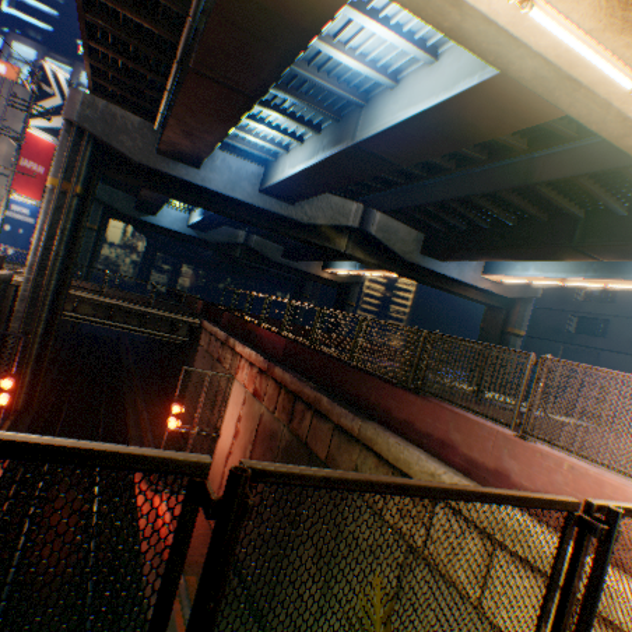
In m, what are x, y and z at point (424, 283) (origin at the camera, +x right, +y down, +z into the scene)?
(7.63, -2.33, 31.84)

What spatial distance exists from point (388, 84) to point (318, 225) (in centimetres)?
1342

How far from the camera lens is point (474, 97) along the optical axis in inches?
404

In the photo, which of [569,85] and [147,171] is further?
[147,171]

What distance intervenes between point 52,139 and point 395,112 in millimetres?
29326

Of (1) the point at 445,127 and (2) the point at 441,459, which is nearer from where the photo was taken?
(2) the point at 441,459

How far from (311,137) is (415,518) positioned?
1559 centimetres

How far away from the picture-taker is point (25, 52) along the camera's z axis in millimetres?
51484

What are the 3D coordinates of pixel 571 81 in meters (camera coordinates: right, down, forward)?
(4.29, -3.95, 7.61)

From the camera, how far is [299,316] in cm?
7134

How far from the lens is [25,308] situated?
67.3 feet

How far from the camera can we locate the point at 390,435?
8545mm

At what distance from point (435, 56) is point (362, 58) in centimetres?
213

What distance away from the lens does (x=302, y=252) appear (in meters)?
46.8

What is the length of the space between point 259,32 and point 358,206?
17220 millimetres

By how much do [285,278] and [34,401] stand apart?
50.3 m

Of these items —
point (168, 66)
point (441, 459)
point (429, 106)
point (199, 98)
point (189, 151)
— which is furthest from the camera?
point (189, 151)

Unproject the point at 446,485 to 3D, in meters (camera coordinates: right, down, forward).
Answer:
(0.72, 0.94, 2.50)

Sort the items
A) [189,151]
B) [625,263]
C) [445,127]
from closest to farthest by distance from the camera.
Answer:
[445,127] < [189,151] < [625,263]

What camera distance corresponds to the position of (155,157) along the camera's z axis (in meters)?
21.8

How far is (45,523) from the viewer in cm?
1525

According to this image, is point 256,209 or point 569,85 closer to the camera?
point 569,85

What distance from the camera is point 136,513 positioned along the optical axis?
15.8 m
